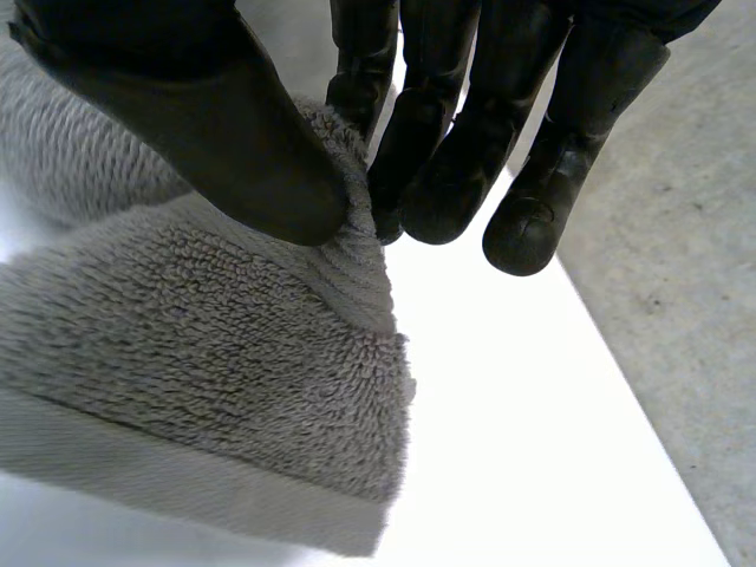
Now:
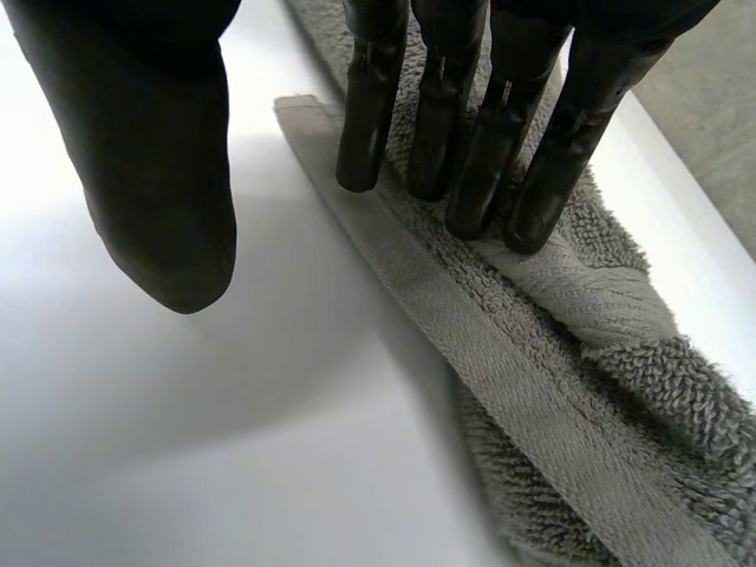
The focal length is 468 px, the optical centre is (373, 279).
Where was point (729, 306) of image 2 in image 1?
[524, 319]
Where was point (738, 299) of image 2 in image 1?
[537, 311]
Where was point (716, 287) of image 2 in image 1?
[515, 303]
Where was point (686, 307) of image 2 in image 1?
[475, 326]
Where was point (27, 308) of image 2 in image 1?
out of view
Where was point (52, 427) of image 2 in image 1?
out of view
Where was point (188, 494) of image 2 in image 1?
out of view
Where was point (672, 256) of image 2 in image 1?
[473, 279]
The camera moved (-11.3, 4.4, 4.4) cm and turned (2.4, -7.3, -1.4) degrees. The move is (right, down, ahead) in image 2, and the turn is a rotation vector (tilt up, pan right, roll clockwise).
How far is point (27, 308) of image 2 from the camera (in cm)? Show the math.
Same point in image 1: out of view, so can't triangulate
Depth by eye ≈ 15.0 cm
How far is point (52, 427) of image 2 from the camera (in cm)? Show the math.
Same point in image 1: out of view, so can't triangulate
Depth by eye ≈ 14.0 cm
